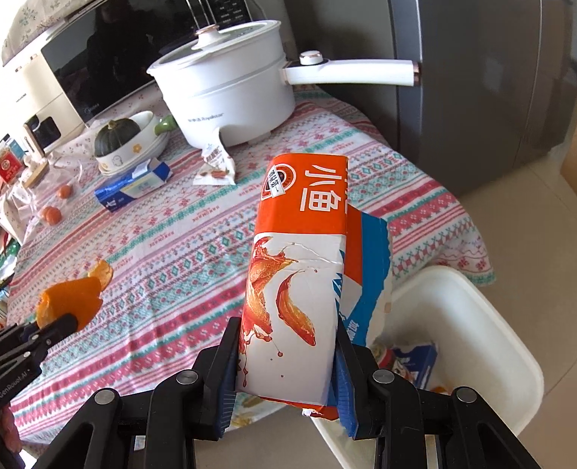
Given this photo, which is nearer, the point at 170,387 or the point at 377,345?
the point at 170,387

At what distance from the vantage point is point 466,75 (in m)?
0.343

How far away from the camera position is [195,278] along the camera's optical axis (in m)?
0.286

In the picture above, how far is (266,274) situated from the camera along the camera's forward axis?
10.3 centimetres

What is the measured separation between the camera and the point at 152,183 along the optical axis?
403 millimetres

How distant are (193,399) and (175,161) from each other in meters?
0.477

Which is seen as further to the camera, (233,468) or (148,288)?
(233,468)

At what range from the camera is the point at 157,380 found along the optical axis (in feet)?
0.709

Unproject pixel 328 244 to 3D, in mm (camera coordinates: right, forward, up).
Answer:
(16, 106, -4)

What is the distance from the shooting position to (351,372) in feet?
0.252

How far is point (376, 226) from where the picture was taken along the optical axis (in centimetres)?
14.5

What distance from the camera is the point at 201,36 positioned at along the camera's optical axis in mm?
339

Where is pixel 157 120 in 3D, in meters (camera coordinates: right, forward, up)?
(-0.261, 0.456, 0.231)

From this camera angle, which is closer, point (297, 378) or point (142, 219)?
point (297, 378)

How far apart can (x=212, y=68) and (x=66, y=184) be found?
0.478 m

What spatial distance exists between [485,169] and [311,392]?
70.0cm

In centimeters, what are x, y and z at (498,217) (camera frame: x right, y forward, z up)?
(52.1, 51.5, 4.7)

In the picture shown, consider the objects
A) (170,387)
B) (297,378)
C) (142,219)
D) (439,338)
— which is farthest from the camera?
(142,219)

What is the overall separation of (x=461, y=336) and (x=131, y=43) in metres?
0.791

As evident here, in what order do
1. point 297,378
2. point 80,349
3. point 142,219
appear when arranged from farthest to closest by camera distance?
point 142,219, point 80,349, point 297,378

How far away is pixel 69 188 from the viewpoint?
486 millimetres

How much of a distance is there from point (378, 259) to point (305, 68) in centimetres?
34.7

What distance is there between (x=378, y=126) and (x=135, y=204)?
518 mm
